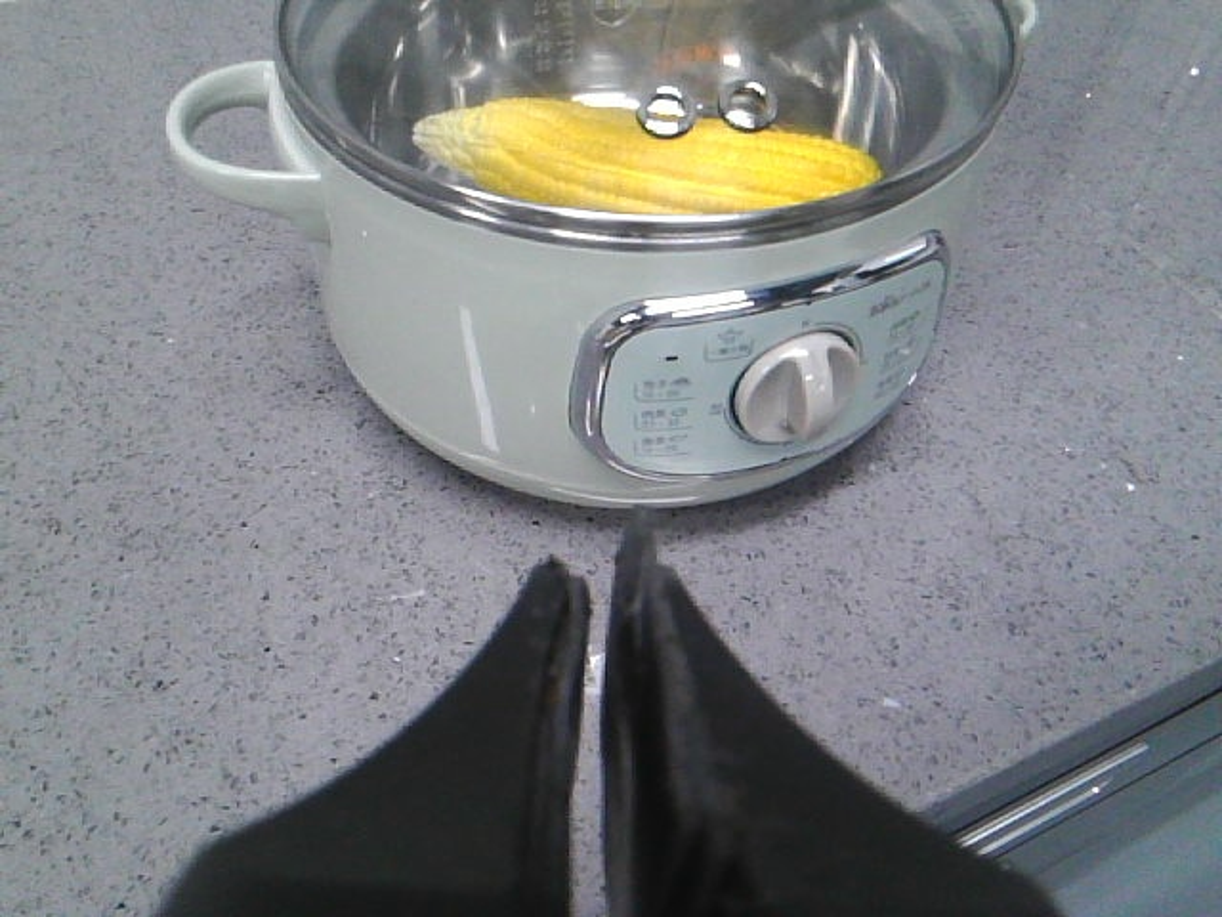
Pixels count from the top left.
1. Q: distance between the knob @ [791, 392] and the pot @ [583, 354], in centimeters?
Just about 6.0 centimeters.
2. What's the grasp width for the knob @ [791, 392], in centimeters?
I'd put it at 3.8 centimeters.
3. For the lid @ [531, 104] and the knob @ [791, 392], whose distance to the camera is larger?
The lid, it's more distant.
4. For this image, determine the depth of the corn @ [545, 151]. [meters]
I'd estimate 0.340 meters.
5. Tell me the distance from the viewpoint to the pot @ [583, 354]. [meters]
It's about 0.256 meters away.
